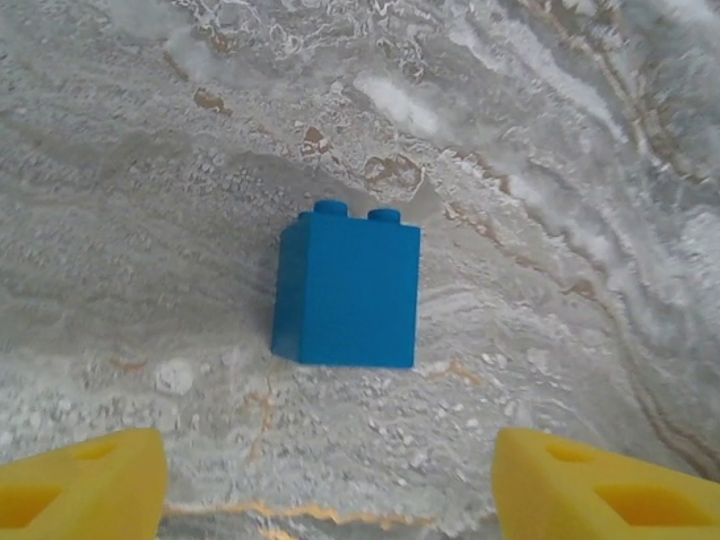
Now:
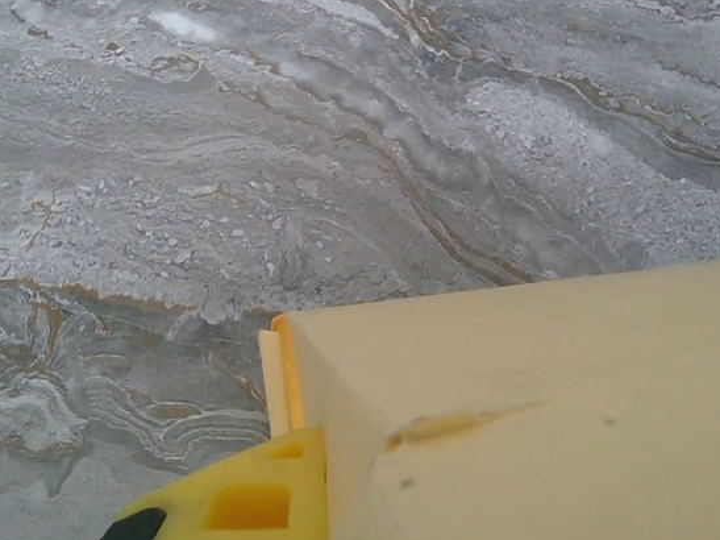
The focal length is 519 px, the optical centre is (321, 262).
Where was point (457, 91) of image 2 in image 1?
[675, 224]
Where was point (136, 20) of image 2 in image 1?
[339, 88]
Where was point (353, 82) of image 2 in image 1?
[582, 208]
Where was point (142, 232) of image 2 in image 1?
[376, 429]
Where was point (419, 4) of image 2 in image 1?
[649, 89]
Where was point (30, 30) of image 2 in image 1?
[199, 97]
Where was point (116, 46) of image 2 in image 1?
[318, 135]
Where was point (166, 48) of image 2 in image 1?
[381, 142]
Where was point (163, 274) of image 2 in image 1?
[401, 482]
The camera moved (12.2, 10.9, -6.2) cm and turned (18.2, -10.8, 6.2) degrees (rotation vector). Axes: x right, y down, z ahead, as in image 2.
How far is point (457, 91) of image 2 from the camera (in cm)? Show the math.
Match in image 1: (675, 224)
Lens distortion: small
With the camera's turn undone = (675, 224) rotated by (-18.2, 10.8, -6.2) degrees = (852, 347)
Parallax in x = 852 − 457 = 395 px
Pixels from centre = 852 − 321 = 531 px
Depth = (focal length × move right − pixels from centre × move ahead) ÷ parallax = (519 × 12.2 − 531 × (-6.2)) ÷ 395 = (6331.8 − (-3292.2)) ÷ 395 = 9624 ÷ 395 = 24.4 cm
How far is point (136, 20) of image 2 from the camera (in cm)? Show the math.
Match in image 1: (339, 88)
Lens distortion: small
With the camera's turn undone = (339, 88) rotated by (-18.2, 10.8, -6.2) degrees = (426, 251)
Parallax in x = 426 − 136 = 290 px
Pixels from centre = 426 − 321 = 105 px
Depth = (focal length × move right − pixels from centre × move ahead) ÷ parallax = (519 × 12.2 − 105 × (-6.2)) ÷ 290 = (6331.8 − (-651)) ÷ 290 = 6982.8 ÷ 290 = 24.1 cm
